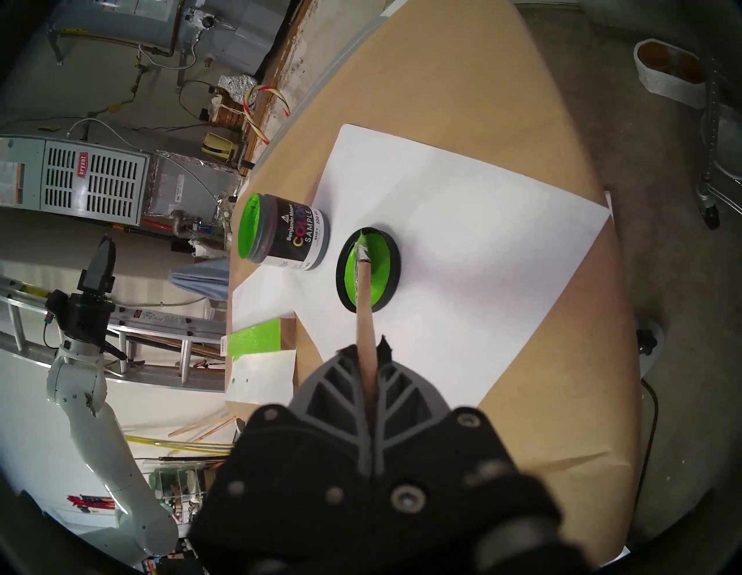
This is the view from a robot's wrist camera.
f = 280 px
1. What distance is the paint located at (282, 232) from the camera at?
26.7 cm
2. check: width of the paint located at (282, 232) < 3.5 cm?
no
